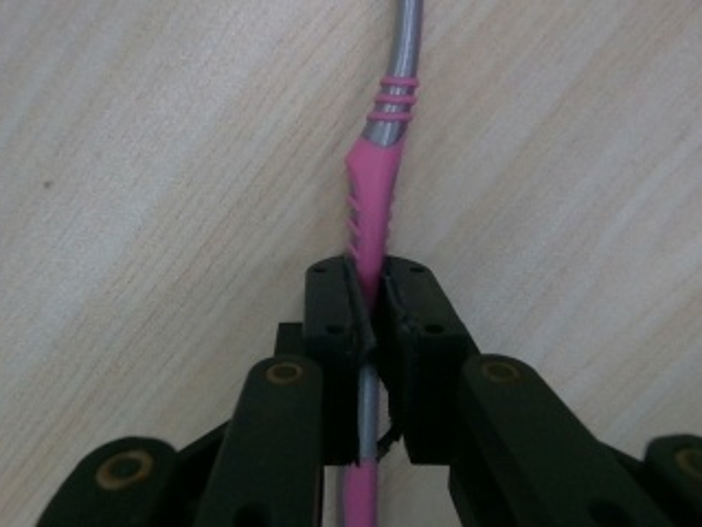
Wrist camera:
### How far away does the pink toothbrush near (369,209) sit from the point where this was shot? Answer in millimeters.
89mm

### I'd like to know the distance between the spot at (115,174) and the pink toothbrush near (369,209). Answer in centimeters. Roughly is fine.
6cm

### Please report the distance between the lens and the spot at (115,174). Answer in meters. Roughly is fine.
0.10m

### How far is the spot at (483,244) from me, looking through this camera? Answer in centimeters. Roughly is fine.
11cm

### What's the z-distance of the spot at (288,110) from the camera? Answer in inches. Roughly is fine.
4in

